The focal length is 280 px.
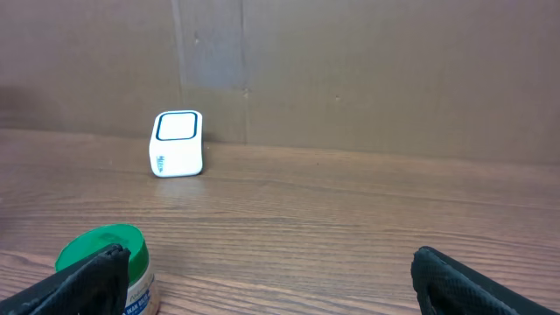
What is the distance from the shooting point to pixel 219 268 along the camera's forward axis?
328 millimetres

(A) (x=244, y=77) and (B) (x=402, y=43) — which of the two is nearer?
(B) (x=402, y=43)

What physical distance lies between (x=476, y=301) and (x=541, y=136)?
2.212 ft

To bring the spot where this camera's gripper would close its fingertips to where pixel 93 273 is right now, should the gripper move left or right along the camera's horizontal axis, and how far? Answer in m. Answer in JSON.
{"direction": "left", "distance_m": 0.050}

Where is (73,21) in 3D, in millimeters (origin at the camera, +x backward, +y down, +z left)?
(-614, -295, 445)

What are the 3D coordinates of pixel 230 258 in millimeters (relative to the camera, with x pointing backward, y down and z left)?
(-342, 123, 57)

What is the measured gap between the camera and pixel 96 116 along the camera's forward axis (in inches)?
27.73

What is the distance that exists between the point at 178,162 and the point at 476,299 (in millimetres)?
491

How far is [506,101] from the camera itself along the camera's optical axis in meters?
0.533

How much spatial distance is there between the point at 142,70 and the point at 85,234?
1.574 feet

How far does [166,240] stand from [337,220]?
23.5cm

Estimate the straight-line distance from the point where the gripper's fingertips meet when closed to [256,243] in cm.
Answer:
28.1

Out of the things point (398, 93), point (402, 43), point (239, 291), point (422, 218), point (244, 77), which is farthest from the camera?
point (244, 77)

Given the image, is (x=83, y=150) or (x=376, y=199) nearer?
(x=376, y=199)

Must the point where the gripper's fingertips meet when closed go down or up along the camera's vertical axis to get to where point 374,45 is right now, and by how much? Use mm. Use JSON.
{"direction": "up", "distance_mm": 243}

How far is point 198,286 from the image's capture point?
305 mm

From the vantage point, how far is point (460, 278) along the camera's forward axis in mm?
72

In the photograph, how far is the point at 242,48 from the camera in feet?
1.890

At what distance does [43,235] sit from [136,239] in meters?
0.227

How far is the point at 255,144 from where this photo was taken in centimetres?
65.9

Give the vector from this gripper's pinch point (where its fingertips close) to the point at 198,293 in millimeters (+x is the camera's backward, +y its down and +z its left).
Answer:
(-203, 110, 83)

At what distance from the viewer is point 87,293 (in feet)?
0.248

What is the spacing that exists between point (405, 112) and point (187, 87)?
0.468m

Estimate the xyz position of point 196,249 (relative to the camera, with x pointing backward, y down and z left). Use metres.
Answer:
(-0.354, 0.117, 0.101)

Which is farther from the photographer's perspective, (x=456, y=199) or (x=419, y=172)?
(x=419, y=172)

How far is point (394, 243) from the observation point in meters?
0.366

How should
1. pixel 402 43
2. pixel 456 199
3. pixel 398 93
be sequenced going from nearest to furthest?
pixel 456 199 → pixel 402 43 → pixel 398 93
